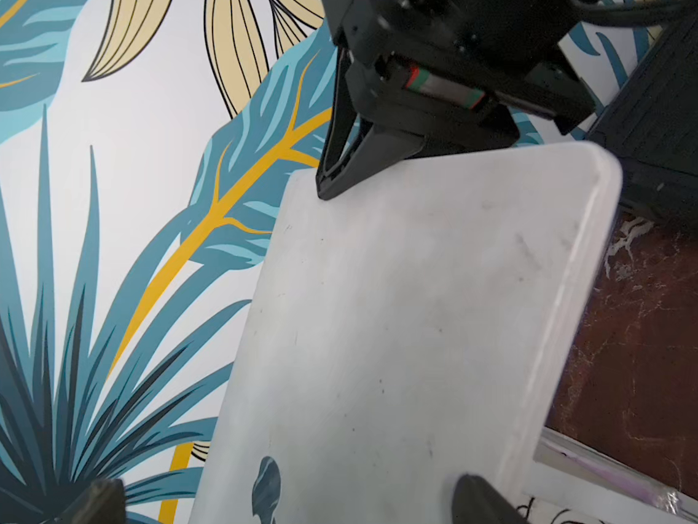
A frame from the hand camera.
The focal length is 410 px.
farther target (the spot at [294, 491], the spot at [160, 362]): The spot at [160, 362]
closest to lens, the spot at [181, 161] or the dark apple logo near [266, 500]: The dark apple logo near [266, 500]
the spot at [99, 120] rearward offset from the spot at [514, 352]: 228 millimetres
